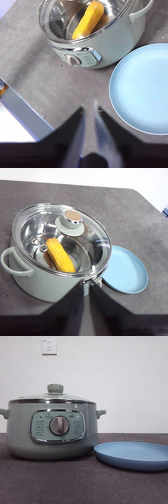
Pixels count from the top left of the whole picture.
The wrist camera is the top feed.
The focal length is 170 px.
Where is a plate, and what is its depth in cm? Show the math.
Location: (159, 88)
Edge pixels: (158, 43), (158, 134)
Size in the image = 134 − 43 = 91 px
Real size ≈ 19.9 cm
Distance from the camera = focal length × real size ÷ size in the image = 170 × 19.9 ÷ 91 = 37.2 cm
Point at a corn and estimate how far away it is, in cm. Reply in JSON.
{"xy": [88, 19], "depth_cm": 43.0}
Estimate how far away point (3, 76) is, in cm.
60.5
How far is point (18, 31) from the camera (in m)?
0.691
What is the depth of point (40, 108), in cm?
48.0
